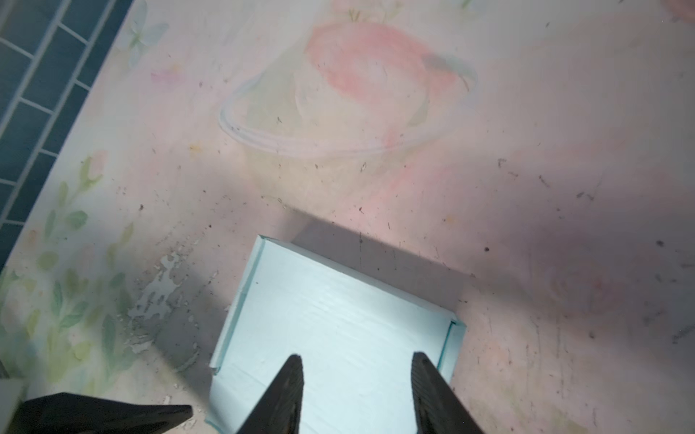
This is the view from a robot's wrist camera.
[request] Give the range difference of the spot at pixel <379, 203> relative to the spot at pixel <397, 354>. (Unit: centimeters) Reply in plain English.
[reply] About 6.2cm.
[request] what depth is the spot at pixel <260, 260> at
(Unit: centimeters) Reply in plain English.
[reply] It's 19.2cm away.
[request] Can you measure the lid at <338, 331> to the spot at pixel <379, 203> (centimeters)? Reply in plain English.
[reply] About 10.2cm.
[request] Which would the camera see as farther away: the spot at pixel <197, 91> or the spot at pixel <381, 335>? Reply in plain English.
[reply] Looks like the spot at pixel <197, 91>.
[request] Looking at this photo, is the lid at <338, 331> or the spot at pixel <416, 284> farther from where the picture was taken? Reply in plain English.
[reply] The spot at pixel <416, 284> is farther.
[request] Give me the range from the camera to the spot at pixel <217, 382>. (Unit: centimeters) Reply in plain English.
[reply] It's roughly 18.5cm from the lens.
[request] Calculate the distance from the spot at pixel <381, 335> to the spot at pixel <397, 354>. (Unit: centimeters) Reply in plain English.
[reply] Roughly 1.4cm in a straight line.
